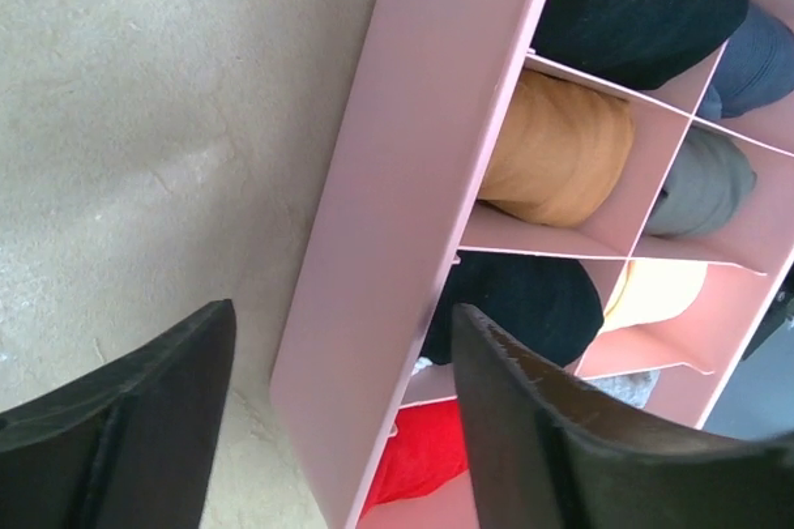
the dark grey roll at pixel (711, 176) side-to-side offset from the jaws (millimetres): right 164
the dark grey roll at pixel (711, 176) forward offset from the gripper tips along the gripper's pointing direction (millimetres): 106
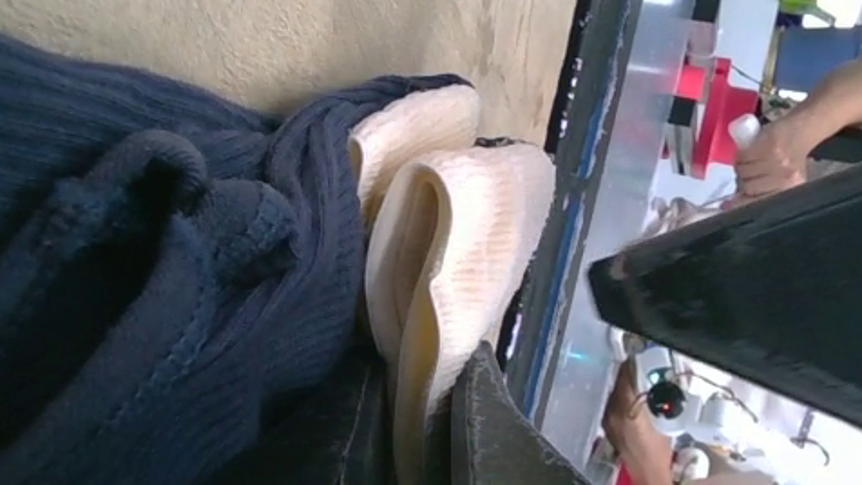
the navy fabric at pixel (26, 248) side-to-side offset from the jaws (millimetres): left 33
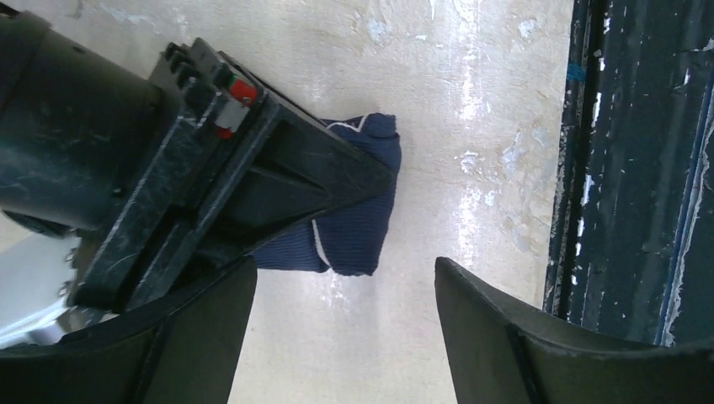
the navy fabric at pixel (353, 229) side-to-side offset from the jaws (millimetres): right 3
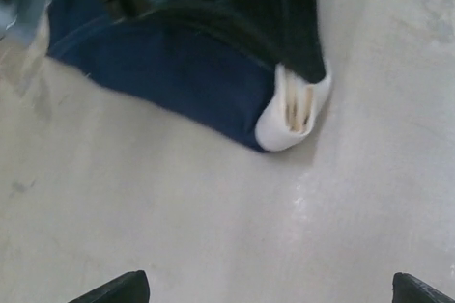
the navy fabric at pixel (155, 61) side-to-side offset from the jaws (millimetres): left 88
